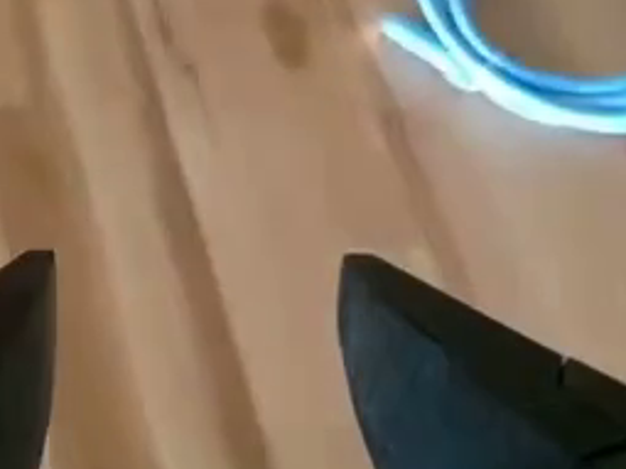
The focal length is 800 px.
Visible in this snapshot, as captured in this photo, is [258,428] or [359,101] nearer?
[258,428]

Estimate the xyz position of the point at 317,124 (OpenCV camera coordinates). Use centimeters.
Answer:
(0.1, -5.0, 36.3)

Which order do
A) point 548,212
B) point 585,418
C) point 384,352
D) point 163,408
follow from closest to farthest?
point 585,418, point 384,352, point 163,408, point 548,212

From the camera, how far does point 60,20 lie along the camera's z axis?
14.22 inches

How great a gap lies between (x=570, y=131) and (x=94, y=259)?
214mm

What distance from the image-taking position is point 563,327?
35.5 centimetres

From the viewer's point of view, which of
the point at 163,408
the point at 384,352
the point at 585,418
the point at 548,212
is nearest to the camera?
the point at 585,418

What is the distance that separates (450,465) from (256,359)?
0.856ft

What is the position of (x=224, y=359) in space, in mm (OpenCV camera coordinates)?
(-38, 52, 338)

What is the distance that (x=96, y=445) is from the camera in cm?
32.5

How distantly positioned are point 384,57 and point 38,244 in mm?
178

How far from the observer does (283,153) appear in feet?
1.176

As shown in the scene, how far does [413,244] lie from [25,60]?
195 mm

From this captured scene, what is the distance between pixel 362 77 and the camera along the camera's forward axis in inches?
14.54

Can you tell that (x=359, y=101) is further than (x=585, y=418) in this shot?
Yes

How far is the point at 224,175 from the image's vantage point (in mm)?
354

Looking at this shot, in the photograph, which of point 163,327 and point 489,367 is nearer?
point 489,367

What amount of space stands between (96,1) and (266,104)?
0.097 meters

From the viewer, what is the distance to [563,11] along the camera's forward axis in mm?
384

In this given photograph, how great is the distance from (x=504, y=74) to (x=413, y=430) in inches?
11.04

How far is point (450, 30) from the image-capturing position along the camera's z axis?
1.146 feet

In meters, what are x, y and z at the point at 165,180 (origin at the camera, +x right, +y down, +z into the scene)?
(-0.066, -0.024, 0.351)

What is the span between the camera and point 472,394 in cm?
7.7
